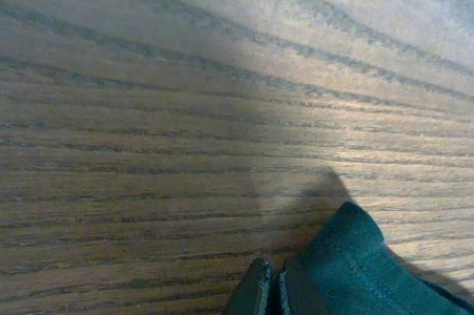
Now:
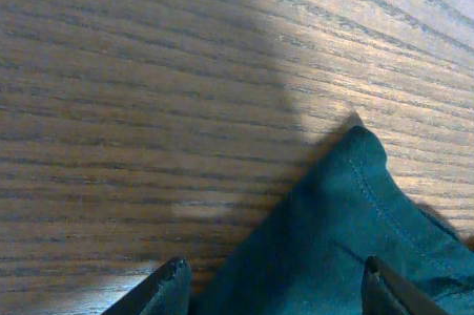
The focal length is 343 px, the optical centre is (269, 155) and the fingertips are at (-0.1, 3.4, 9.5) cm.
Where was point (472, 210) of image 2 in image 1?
out of view
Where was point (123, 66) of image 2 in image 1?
[65, 179]
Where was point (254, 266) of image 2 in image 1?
out of view
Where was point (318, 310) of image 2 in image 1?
out of view
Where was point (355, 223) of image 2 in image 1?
[351, 314]
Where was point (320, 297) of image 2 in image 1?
out of view
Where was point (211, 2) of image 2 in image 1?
[158, 95]
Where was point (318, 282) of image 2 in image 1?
out of view
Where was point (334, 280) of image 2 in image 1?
out of view
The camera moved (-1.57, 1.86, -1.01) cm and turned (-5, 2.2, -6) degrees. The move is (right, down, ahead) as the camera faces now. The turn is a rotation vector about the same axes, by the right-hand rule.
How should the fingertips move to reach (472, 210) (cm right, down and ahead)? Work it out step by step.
Same point in image 1: out of view, so can't triangulate
Estimated depth ~ 17.1 cm
Right of the camera = (x - centre x) * depth / focal length = (472 - 269) * 17.1 / 343 = 10.1 cm
Down from the camera = (y - centre y) * depth / focal length = (210 - 155) * 17.1 / 343 = 2.7 cm
From the fingertips = (right, down, depth) - fingertips = (10.1, 2.7, 17.1) - (-0.1, 3.4, 9.5) = (10.2, -0.7, 7.6) cm
Between the fingers? no
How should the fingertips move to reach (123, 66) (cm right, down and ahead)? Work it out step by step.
Same point in image 1: (65, 179)
Lens distortion: small
Corrected for the turn = (65, 179) rotated by (5, -2.2, 6) degrees = (47, 127)
Disparity in x = 47 - 123 = -76 px
Pixels from centre = 47 - 269 = -222 px
Depth = (focal length * move right - pixels from centre * move ahead) / disparity = (343 * (-1.57) - (-222) * (-1.01)) / (-76) = (-538.51 - 224.22) / (-76) = -762.73 / (-76) = 10.0 cm
Right of the camera = (x - centre x) * depth / focal length = (123 - 269) * 10.0 / 343 = -4.3 cm
Down from the camera = (y - centre y) * depth / focal length = (66 - 155) * 10.0 / 343 = -2.6 cm
From the fingertips = (right, down, depth) - fingertips = (-4.3, -2.6, 10.0) - (-0.1, 3.4, 9.5) = (-4.2, -6.0, 0.5) cm
Between the fingers? no
